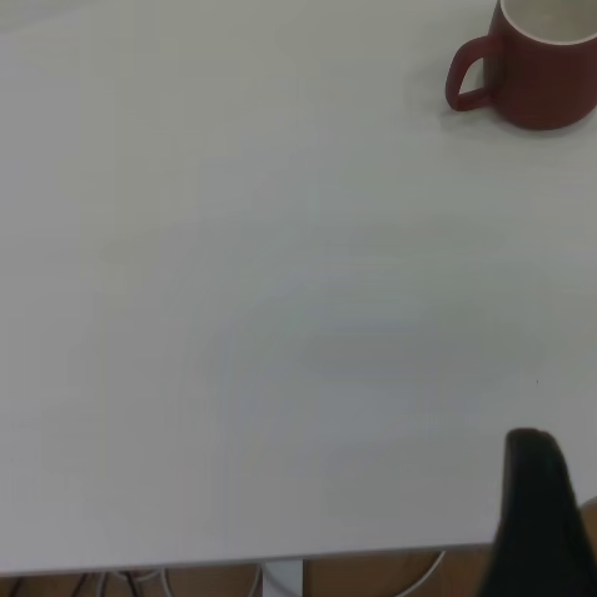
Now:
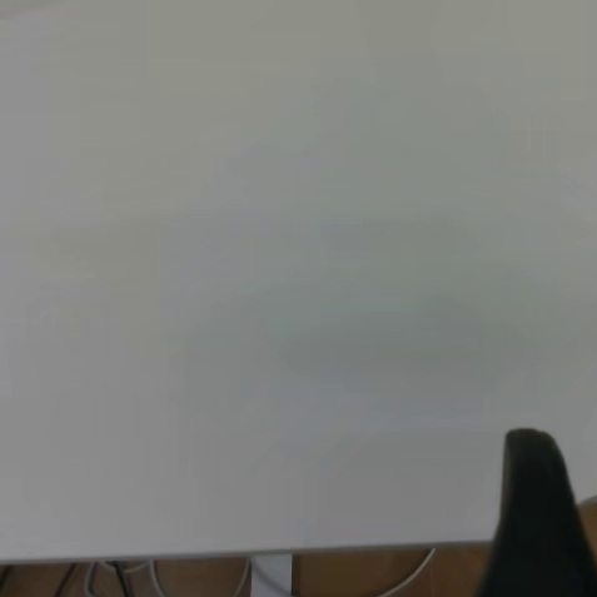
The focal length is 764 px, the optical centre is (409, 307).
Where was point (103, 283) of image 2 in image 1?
[106, 294]
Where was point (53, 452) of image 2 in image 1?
[59, 462]
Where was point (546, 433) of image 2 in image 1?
[547, 433]
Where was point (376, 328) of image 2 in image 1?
[377, 332]
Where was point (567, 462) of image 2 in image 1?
[571, 462]
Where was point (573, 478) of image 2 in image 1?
[574, 477]
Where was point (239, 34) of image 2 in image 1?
[236, 43]
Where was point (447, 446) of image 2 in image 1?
[450, 448]
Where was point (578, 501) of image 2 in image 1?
[581, 499]
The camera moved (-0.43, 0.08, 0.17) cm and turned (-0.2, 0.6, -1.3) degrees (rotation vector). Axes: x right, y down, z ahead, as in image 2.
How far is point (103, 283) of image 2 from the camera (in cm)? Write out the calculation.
Same point in image 1: (106, 294)
Lens distortion: small
With the camera's turn undone = (106, 294) rotated by (0.2, -0.6, 1.3) degrees = (97, 284)
Shift in x = 97 - 103 = -6 px, too small to triangulate
Estimated depth: about 52.3 cm
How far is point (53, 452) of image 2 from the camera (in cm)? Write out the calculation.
Same point in image 1: (59, 462)
Lens distortion: small
With the camera's turn undone = (59, 462) rotated by (0.2, -0.6, 1.3) degrees = (46, 452)
Shift in x = 46 - 53 = -7 px, too small to triangulate
Estimated depth: about 47.2 cm
